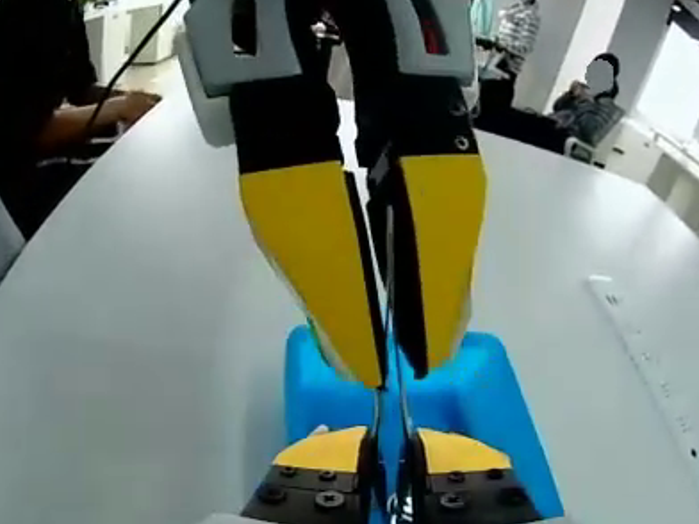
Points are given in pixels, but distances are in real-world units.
* **direct distance pixel column 624, row 462–pixel column 525, row 45:** 221.7 centimeters.
* **nearest pick (pixel column 157, row 312, pixel column 423, row 282):** Pixel column 423, row 282.
* **pixel column 421, row 389 z-depth:** 22.3 centimeters.
* **pixel column 551, row 396 depth from viewpoint:** 23.9 centimeters.
* **closer: pixel column 525, row 45 or pixel column 624, row 462:** Pixel column 624, row 462.
* **depth to pixel column 245, row 439:** 18.5 centimeters.
* **range pixel column 423, row 282 to pixel column 421, row 389:** 16.7 centimeters.
